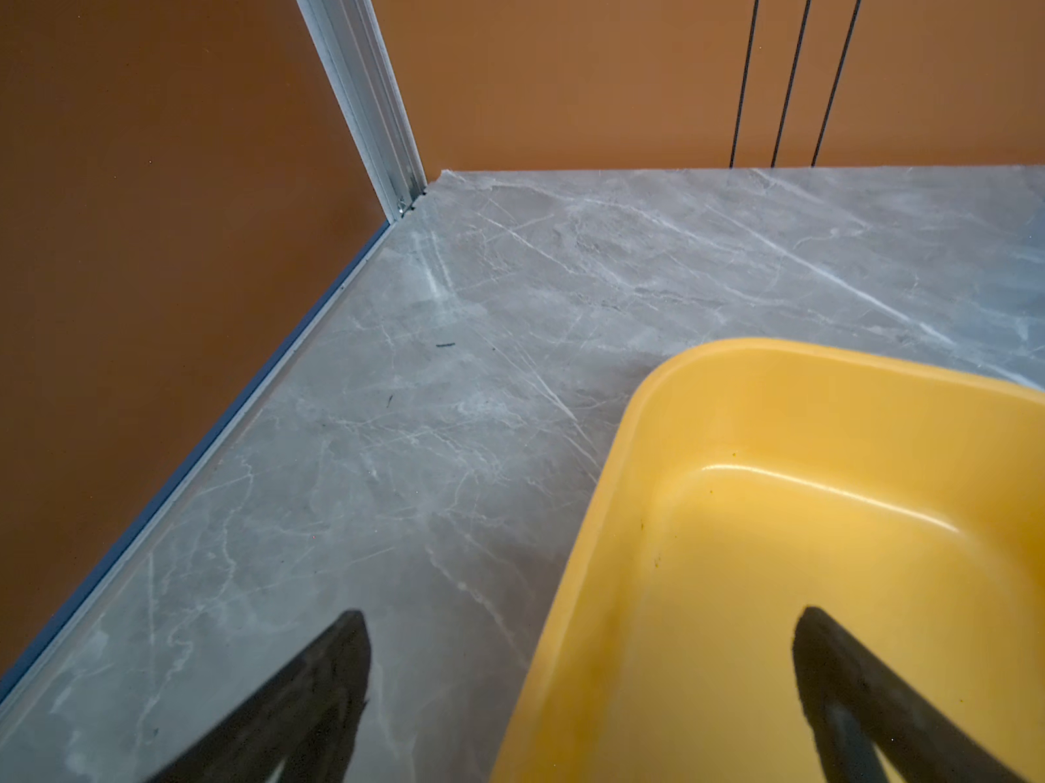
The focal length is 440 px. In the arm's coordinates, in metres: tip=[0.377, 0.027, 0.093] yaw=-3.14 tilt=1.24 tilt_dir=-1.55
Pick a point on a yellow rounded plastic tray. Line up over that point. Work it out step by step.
Yellow rounded plastic tray: pixel (1010, 545)
Going straight down, the gripper lands at: (591, 693)
Offset right in the image ≈ 0.155 m
Offset up in the image ≈ 0.043 m
Image right, in the arm's axes = (cos(yaw), sin(yaw)) = (cos(-3.14), sin(-3.14)) = (-1.000, -0.002)
Image up, in the arm's axes = (-sin(yaw), cos(yaw)) = (0.002, -1.000)
Move = offset right · image right + offset up · image up = 0.155 · (-1.000, -0.002) + 0.043 · (0.002, -1.000) = (-0.155, -0.043) m
Goal = tip + move = (0.377, 0.027) + (-0.155, -0.043) = (0.222, -0.016) m
Distance to move = √((-0.155)² + (-0.043)²) = 0.161 m
Lined up to begin with (within 0.02 m)? 0.161 ≥ 0.02, so no
